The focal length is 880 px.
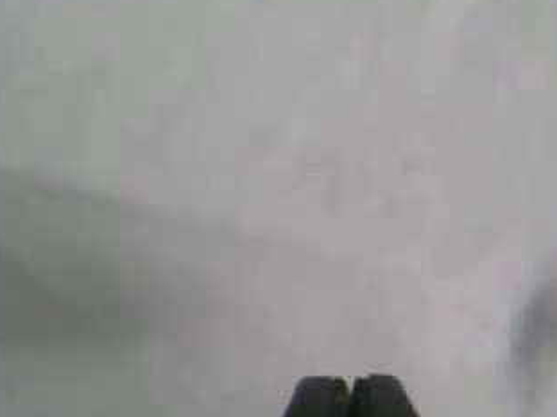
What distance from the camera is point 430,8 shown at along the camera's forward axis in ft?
0.498

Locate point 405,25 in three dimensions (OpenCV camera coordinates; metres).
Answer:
(0.022, -0.032, 0.153)

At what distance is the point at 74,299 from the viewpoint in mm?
172

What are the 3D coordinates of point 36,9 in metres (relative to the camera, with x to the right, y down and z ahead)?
(-0.045, -0.037, 0.171)

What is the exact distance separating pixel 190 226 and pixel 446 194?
48 millimetres

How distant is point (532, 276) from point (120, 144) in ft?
0.260

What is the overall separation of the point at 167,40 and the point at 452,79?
5.3cm

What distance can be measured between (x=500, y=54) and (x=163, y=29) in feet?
0.202

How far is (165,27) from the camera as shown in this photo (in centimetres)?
16.5

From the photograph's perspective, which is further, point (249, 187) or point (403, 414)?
point (249, 187)

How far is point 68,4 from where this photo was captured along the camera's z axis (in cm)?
16.9

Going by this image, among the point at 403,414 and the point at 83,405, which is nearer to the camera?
the point at 403,414

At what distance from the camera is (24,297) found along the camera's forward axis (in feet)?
0.573

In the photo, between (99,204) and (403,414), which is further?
(99,204)

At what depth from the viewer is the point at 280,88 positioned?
160 mm

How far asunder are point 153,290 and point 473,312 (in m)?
0.060

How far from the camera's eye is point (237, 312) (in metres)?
0.164

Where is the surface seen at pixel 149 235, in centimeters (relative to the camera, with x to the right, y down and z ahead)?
(-2.4, 0.5, 16.8)

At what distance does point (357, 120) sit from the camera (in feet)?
0.513

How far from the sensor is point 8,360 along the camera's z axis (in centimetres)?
17.6
